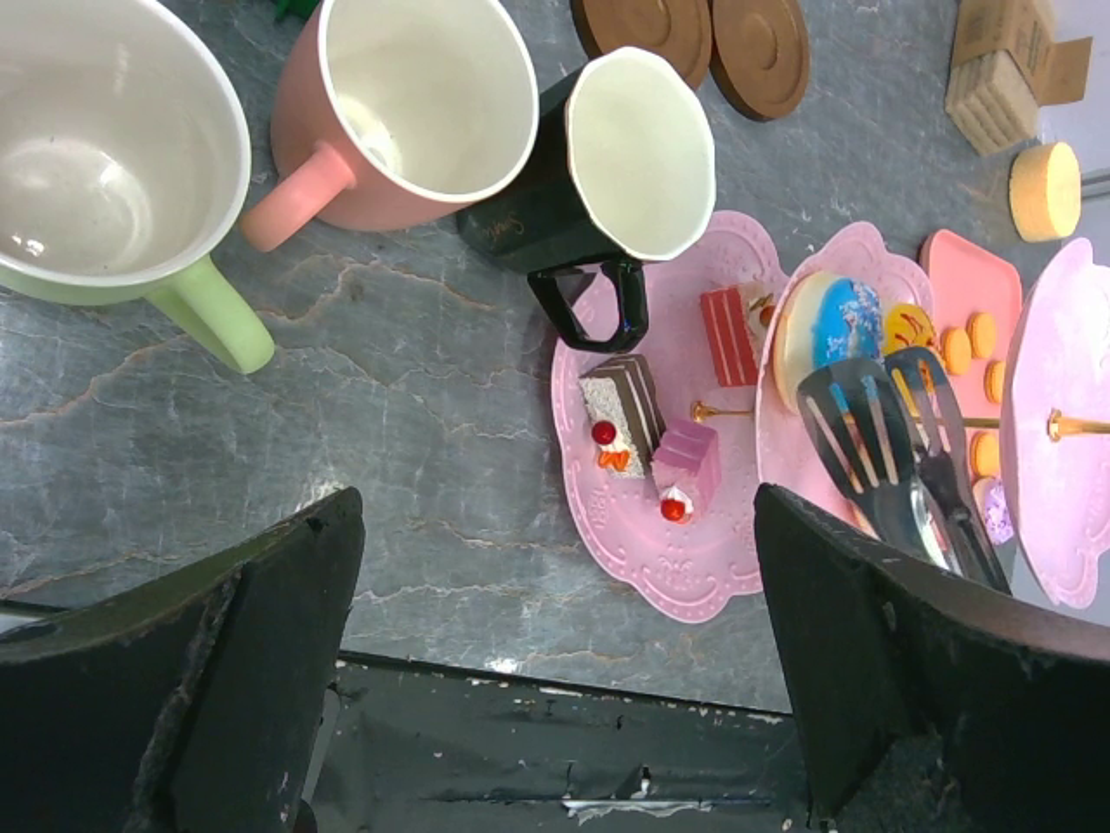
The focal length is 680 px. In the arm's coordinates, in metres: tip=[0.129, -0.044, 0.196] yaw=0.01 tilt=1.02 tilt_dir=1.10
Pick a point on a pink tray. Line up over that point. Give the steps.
Pink tray: pixel (691, 568)
Where the gripper would land: (300, 460)
Offset right in the image ~ 0.245 m
Offset up in the image ~ -0.079 m
Image right, in the arm's axes = (cos(yaw), sin(yaw)) = (cos(0.01), sin(0.01)) = (1.000, 0.010)
Image up, in the arm's axes = (-sin(yaw), cos(yaw)) = (-0.010, 1.000)
Move = offset right * image right + offset up * image up = 0.245 * (1.000, 0.010) + (-0.079) * (-0.010, 1.000) = (0.246, -0.077) m
Goal = tip + move = (0.129, -0.044) + (0.246, -0.077) = (0.375, -0.121) m
Length of the move = sqrt(0.246**2 + (-0.077)**2) = 0.258 m
Lined up before the move (within 0.02 m)? 0.258 >= 0.02, so no
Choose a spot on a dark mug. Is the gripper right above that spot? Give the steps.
Dark mug: pixel (614, 190)
Where the gripper would land: (300, 460)
Offset right in the image ~ 0.128 m
Offset up in the image ~ 0.129 m
Image right, in the arm's axes = (cos(yaw), sin(yaw)) = (cos(0.01), sin(0.01)) = (1.000, 0.010)
Image up, in the arm's axes = (-sin(yaw), cos(yaw)) = (-0.010, 1.000)
Move = offset right * image right + offset up * image up = 0.128 * (1.000, 0.010) + 0.129 * (-0.010, 1.000) = (0.127, 0.130) m
Goal = tip + move = (0.129, -0.044) + (0.127, 0.130) = (0.256, 0.086) m
Length of the move = sqrt(0.127**2 + 0.130**2) = 0.182 m
Lined up (within 0.02 m)? 0.182 >= 0.02, so no
